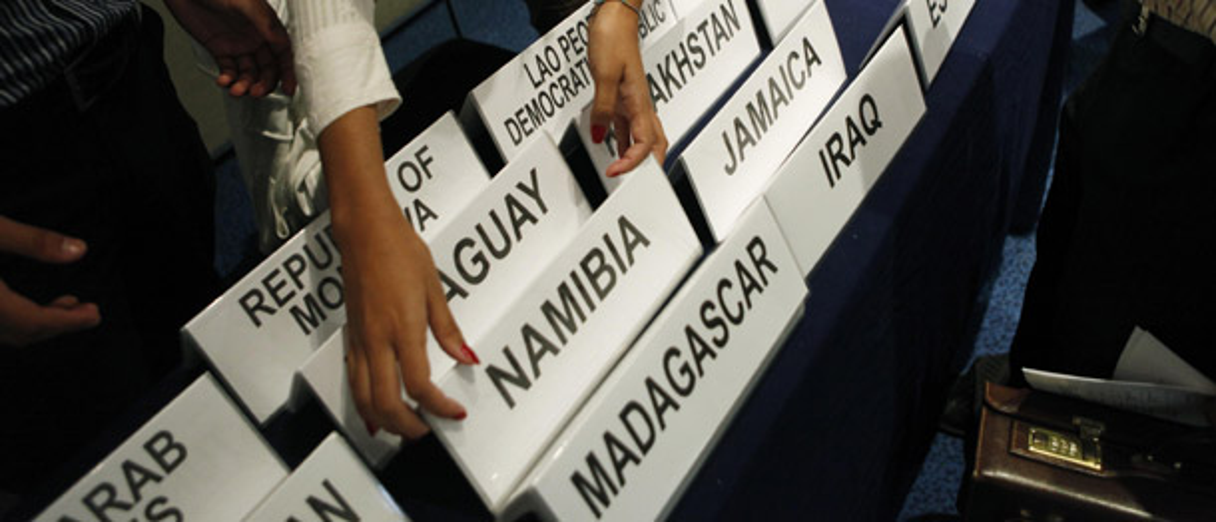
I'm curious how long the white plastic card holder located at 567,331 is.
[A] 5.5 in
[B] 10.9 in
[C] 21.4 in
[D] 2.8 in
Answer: [B] 10.9 in
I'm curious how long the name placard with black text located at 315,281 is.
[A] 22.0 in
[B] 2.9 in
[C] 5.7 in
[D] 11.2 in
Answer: [D] 11.2 in
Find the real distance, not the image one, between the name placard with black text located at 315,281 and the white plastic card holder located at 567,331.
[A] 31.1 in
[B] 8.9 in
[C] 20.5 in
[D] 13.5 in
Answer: [B] 8.9 in
